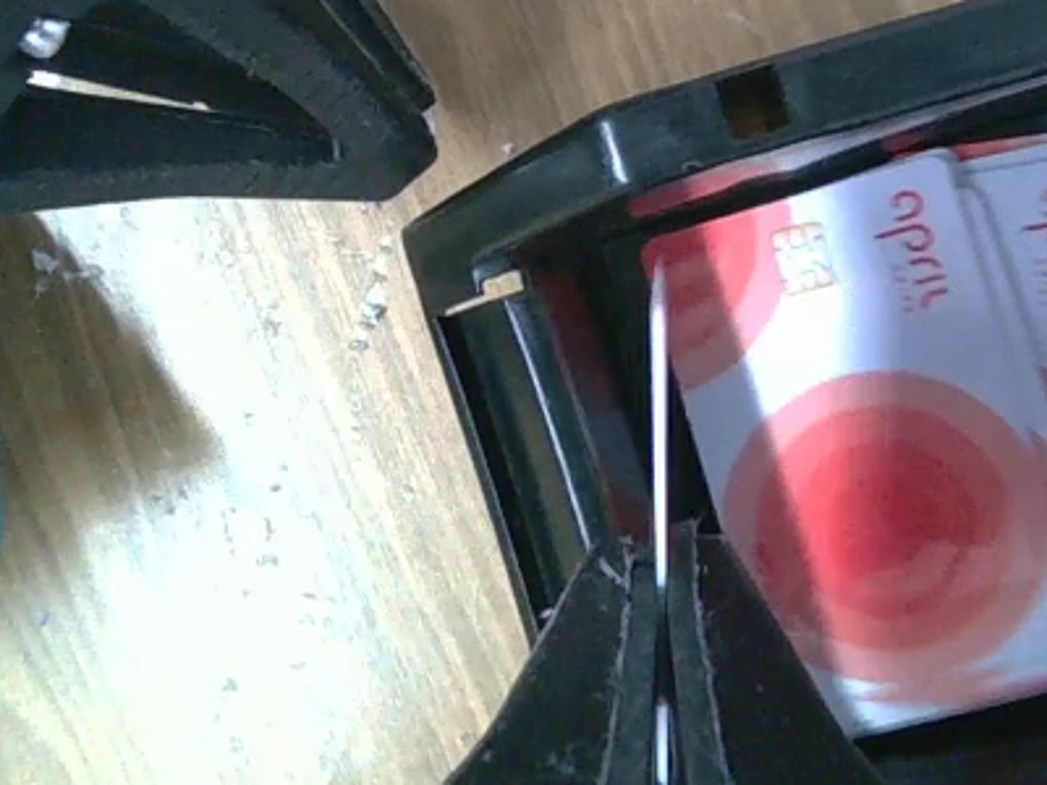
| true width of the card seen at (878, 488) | 5 cm |
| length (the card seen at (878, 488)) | 9 cm |
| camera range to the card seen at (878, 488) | 17 cm |
